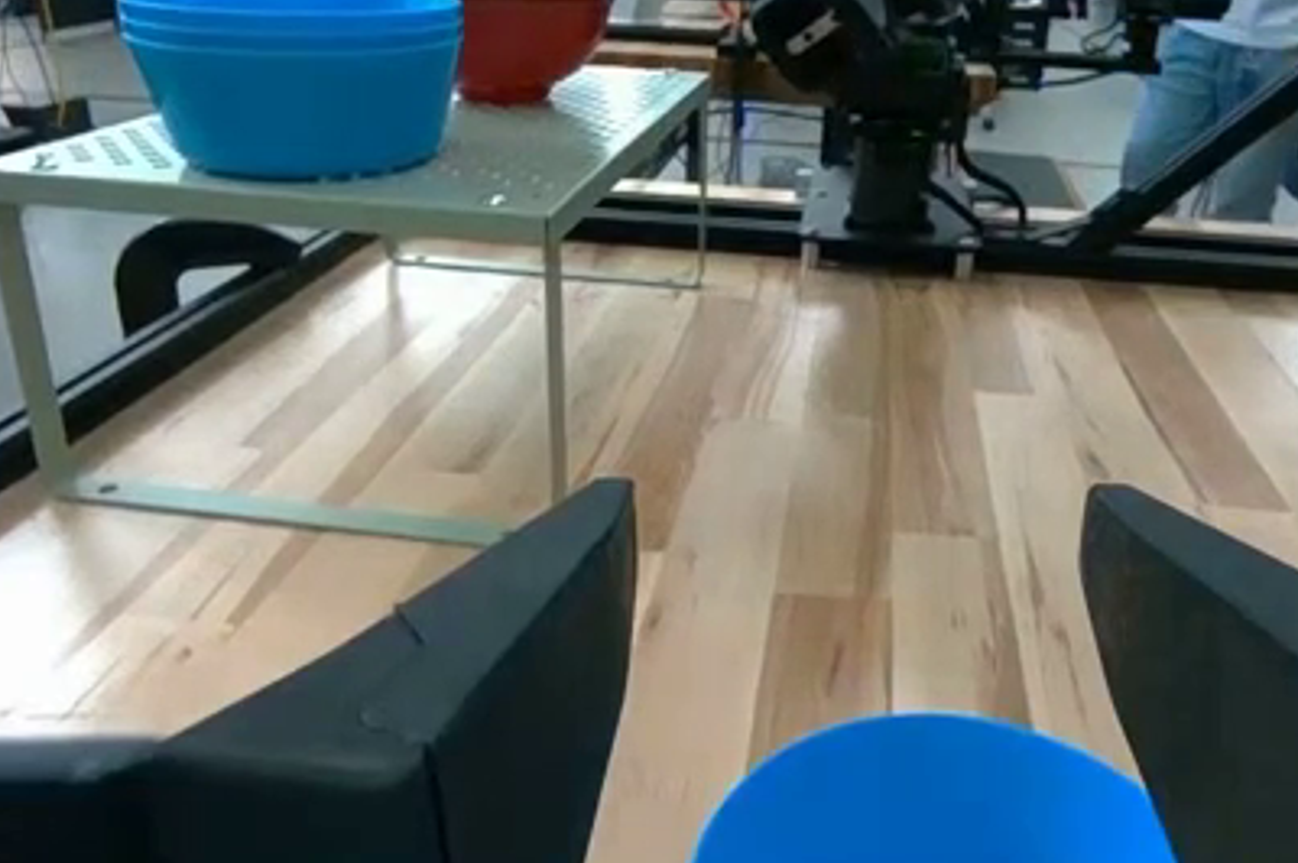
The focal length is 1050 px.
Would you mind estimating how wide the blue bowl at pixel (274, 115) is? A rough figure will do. 2 in
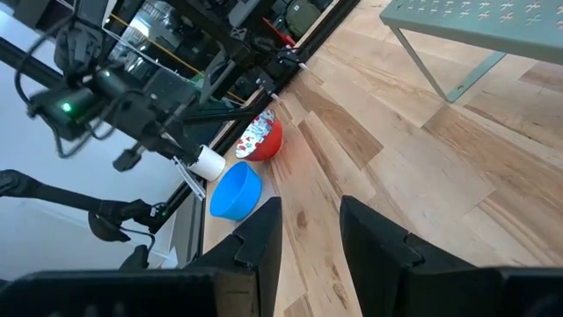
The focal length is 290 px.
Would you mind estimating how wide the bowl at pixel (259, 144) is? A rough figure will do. 4 in
